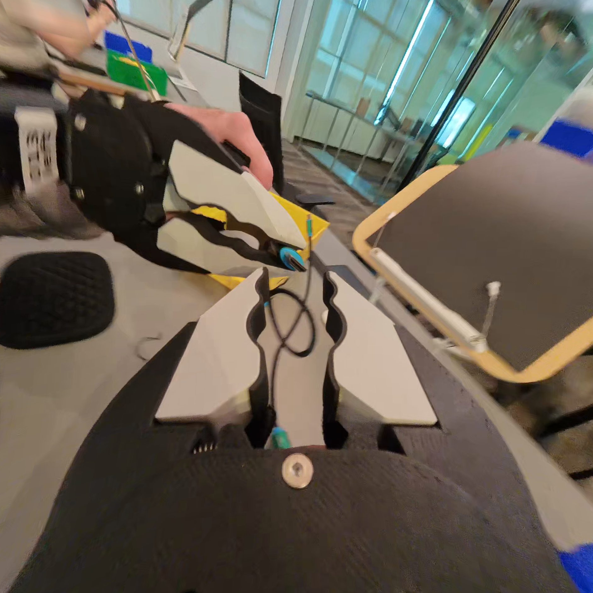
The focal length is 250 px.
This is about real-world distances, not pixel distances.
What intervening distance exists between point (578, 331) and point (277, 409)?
1.295 feet

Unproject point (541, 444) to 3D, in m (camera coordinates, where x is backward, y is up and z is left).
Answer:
(-1.446, -0.854, -1.407)

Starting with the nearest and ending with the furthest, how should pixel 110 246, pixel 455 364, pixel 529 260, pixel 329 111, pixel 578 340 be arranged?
pixel 578 340
pixel 529 260
pixel 110 246
pixel 455 364
pixel 329 111

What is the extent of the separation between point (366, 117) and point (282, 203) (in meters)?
4.82

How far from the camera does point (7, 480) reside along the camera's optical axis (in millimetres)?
231

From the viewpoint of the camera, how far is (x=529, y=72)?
390.0cm

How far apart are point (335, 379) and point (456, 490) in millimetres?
34

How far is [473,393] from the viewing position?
50.7 cm

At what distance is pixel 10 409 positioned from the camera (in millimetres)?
267

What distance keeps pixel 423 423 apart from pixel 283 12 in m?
5.94

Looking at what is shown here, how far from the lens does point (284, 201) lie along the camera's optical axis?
649mm

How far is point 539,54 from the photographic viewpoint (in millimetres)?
3688

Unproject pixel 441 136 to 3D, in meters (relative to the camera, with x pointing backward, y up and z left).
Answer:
(-4.209, 2.653, -2.401)

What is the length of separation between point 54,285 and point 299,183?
3.42 m

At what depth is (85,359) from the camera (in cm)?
32.6

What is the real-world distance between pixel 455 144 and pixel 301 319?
5924 millimetres

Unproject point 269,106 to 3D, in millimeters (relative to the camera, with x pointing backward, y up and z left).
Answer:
(-1088, 815, 118)

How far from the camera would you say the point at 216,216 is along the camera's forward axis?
1.696 ft

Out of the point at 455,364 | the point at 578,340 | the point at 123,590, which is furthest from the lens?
the point at 455,364

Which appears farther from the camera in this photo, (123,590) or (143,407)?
(143,407)

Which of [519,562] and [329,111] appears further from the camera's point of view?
[329,111]

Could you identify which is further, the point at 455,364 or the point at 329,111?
the point at 329,111

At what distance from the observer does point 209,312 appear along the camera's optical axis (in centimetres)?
9.9
